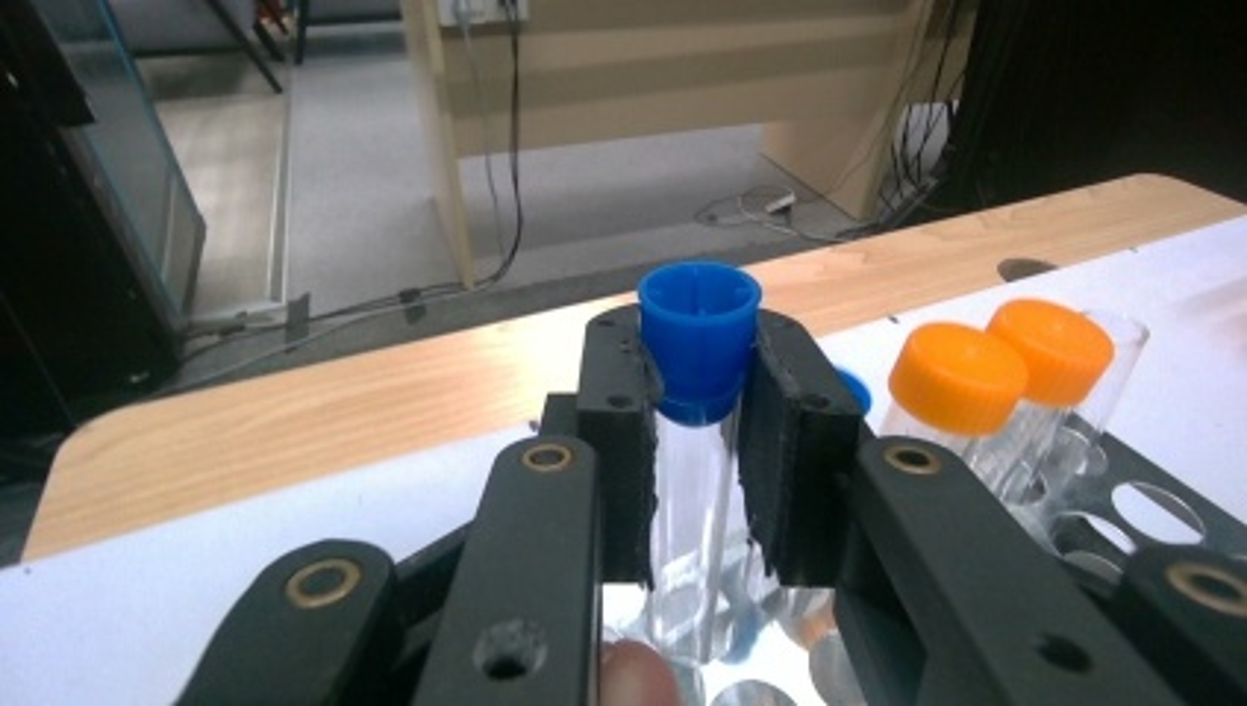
Someone faces the lens and wants the orange cap located at (960, 375). Starting from the blue cap located at (698, 295), which way should they reach, their right or left? left
If I put my fingers on the left side of the orange cap located at (960, 375), from the camera's view, are they between the orange cap located at (960, 375) and the blue cap located at (698, 295)? yes
